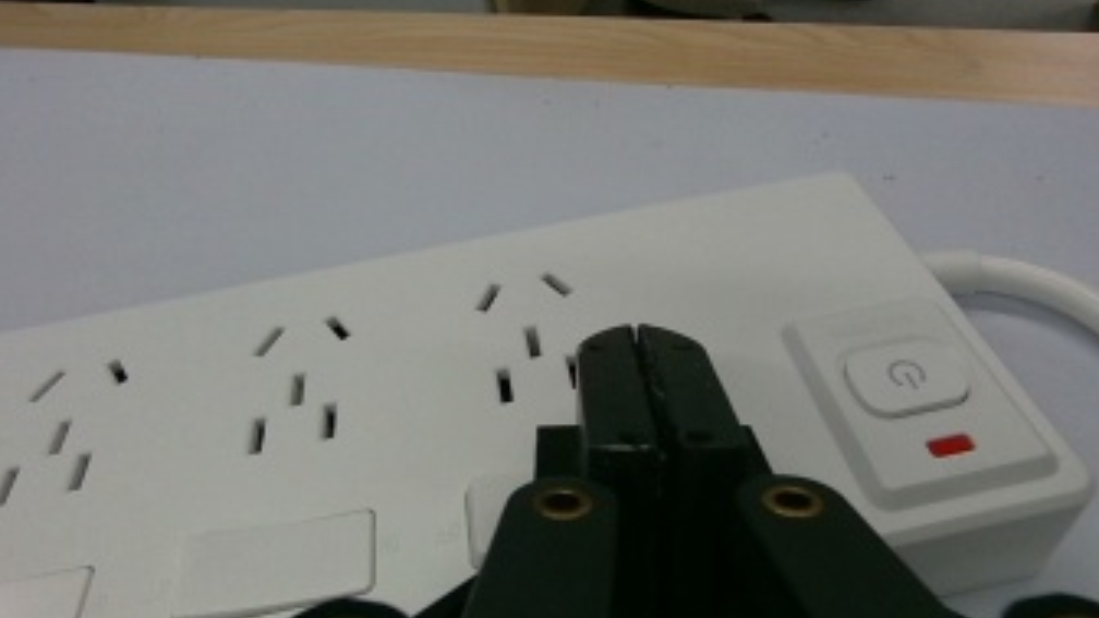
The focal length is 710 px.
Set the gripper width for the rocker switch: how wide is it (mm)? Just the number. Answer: 18
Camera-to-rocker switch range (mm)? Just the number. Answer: 112
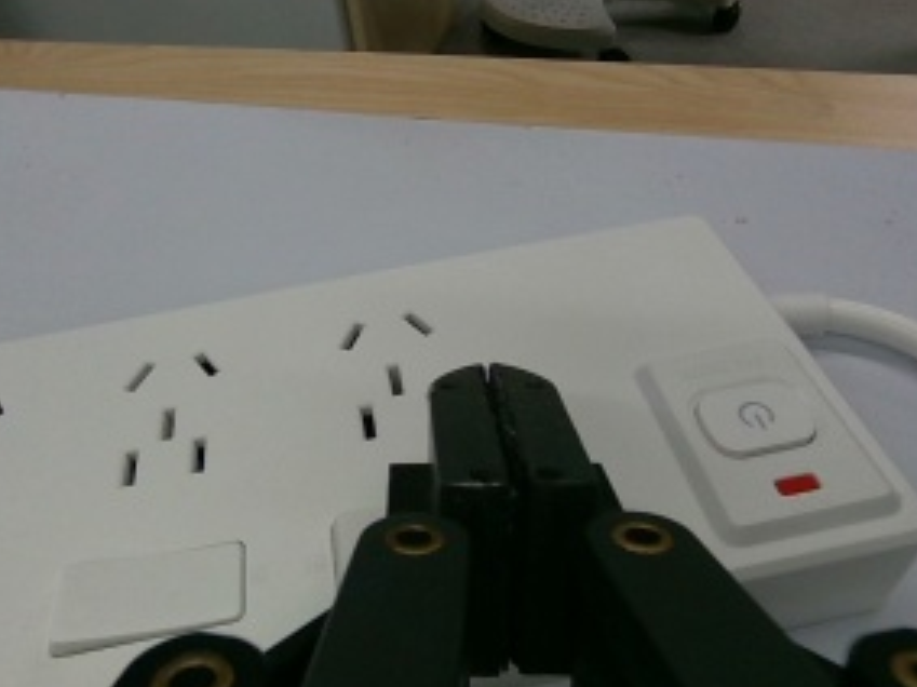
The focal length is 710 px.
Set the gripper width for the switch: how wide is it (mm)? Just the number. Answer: 19
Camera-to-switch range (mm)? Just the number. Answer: 116
